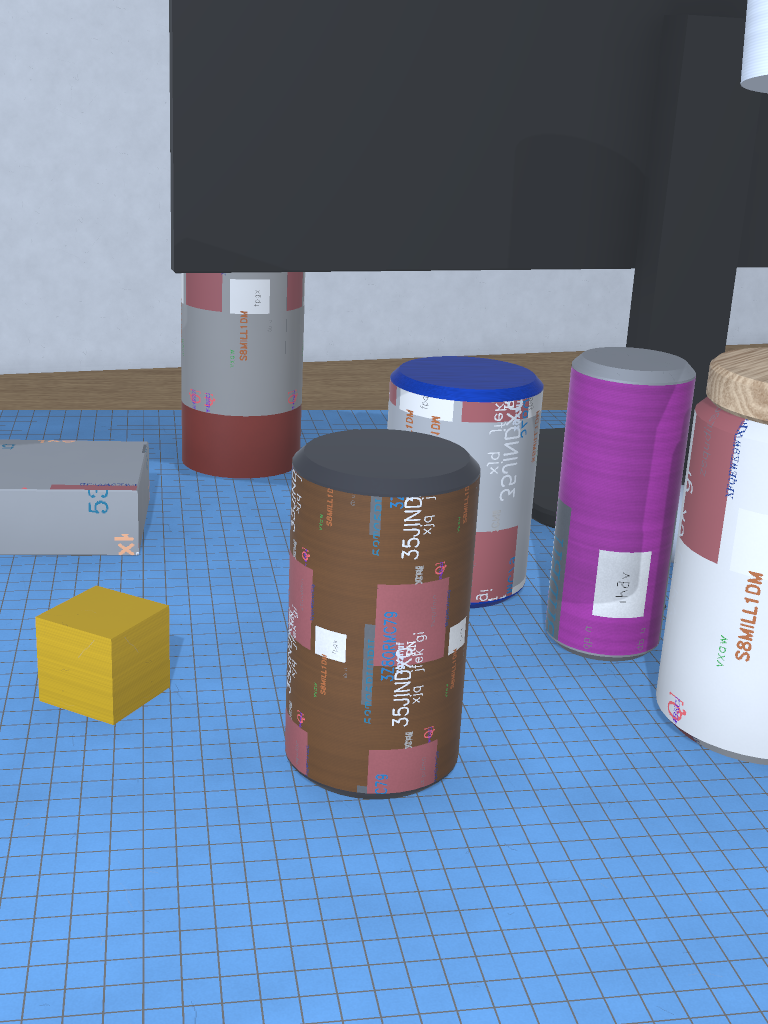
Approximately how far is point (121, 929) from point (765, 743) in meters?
0.249

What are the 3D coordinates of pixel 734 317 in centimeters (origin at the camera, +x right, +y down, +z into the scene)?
(126.4, -70.1, 459.6)

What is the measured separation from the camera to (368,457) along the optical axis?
439 millimetres

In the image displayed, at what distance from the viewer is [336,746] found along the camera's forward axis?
1.478 ft

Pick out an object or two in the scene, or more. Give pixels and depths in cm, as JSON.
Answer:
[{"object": "can", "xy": [378, 609], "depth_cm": 43.0}]

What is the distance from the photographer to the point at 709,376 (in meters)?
0.483

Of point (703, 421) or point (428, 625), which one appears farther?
point (703, 421)

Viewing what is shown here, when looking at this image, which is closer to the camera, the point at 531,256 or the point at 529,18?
the point at 529,18

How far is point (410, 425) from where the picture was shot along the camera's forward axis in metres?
0.597

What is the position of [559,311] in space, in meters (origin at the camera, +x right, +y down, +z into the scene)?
(0.596, -0.681, 4.330)

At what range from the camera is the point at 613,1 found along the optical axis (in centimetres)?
71.2

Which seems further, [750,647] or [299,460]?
[750,647]

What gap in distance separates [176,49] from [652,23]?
0.897 ft

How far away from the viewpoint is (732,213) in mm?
754

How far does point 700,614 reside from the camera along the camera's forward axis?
48.9 cm

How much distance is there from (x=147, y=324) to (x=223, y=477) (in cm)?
315.6

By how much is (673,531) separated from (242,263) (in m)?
0.280

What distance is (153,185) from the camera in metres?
3.707
